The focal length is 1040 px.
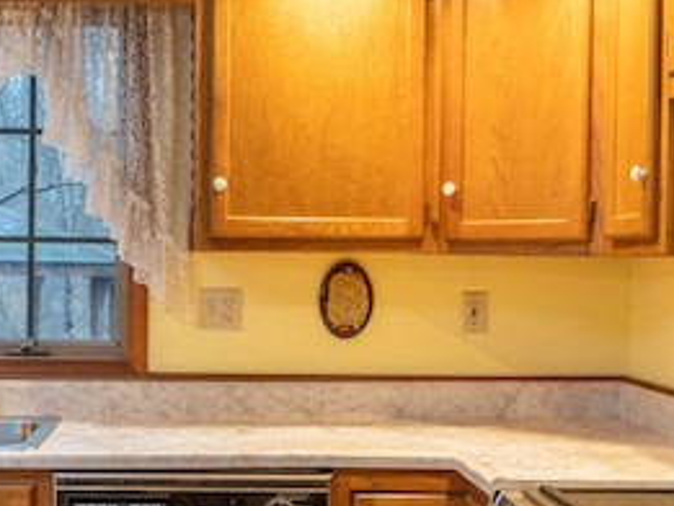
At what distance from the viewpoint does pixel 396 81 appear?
2711mm

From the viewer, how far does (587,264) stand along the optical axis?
3118 mm

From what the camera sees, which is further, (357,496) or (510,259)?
(510,259)

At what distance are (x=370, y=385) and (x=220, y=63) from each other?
1005mm

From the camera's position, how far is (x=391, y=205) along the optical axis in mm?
2706

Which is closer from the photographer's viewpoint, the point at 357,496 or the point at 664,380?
the point at 357,496

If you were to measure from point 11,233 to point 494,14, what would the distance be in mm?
1455

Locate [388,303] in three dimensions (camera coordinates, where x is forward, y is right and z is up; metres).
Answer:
(3.03, 0.14, -0.15)

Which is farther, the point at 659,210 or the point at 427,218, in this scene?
the point at 427,218

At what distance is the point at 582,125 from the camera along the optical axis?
99.5 inches

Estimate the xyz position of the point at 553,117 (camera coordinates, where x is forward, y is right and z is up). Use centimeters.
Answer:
(257, 51, 32)

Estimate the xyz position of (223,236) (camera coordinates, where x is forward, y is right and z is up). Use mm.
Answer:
(2656, -294, 43)

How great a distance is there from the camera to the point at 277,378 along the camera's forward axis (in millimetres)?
2950

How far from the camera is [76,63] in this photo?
9.18ft

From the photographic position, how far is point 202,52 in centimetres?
267

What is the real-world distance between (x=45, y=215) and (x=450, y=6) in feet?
4.14

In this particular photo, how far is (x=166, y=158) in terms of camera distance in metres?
2.86

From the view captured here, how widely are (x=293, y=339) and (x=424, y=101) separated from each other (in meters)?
0.77

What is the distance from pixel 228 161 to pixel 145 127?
35 centimetres

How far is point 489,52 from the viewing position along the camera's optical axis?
8.70ft

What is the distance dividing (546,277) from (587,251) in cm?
56
